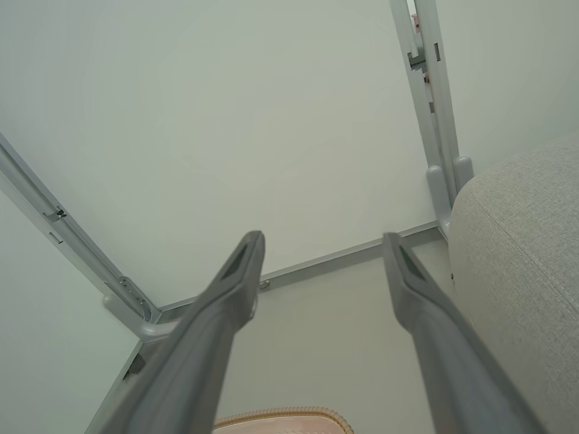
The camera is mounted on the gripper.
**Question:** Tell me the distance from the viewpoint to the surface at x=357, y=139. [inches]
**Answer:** 25.8

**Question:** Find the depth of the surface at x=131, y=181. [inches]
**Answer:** 29.8

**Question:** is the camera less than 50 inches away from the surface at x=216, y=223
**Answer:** Yes.

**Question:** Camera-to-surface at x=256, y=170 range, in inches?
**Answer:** 28.2

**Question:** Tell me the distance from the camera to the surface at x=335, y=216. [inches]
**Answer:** 29.8

